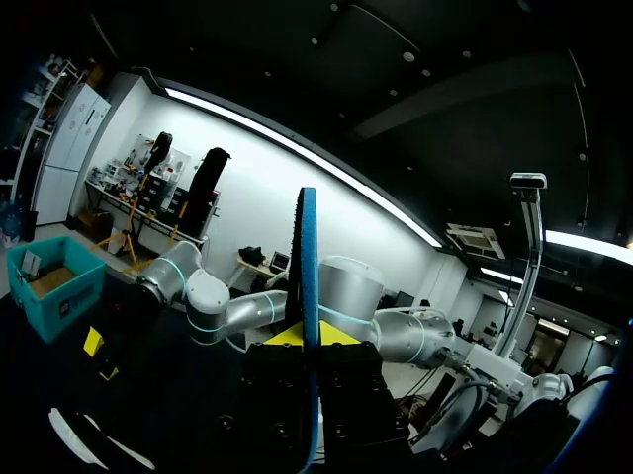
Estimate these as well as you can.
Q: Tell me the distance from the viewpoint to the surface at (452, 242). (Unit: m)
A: It's roughly 3.92 metres from the lens.
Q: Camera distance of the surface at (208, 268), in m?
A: 2.88 metres.
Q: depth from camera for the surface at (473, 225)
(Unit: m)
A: That's 2.78 metres.
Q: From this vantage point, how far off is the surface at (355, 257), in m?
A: It's about 3.71 metres away.
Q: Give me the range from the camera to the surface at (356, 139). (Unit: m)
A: The depth is 2.84 metres.
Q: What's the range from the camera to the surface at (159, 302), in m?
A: About 0.31 metres.
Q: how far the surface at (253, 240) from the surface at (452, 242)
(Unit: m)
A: It's about 4.07 metres.
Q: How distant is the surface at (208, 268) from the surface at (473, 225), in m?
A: 4.35 metres
